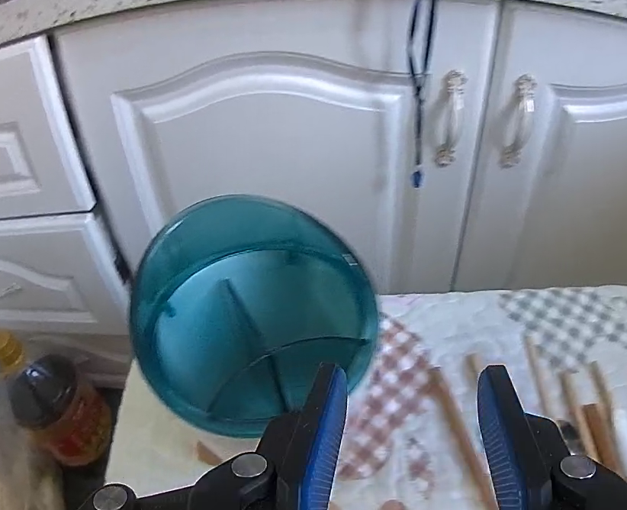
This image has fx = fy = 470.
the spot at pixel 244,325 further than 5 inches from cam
yes
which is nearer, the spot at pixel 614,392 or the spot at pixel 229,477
spot at pixel 229,477
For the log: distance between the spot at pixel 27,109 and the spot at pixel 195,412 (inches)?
17
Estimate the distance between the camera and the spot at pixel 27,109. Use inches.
17
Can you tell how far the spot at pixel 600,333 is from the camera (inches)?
13
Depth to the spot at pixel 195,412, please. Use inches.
7
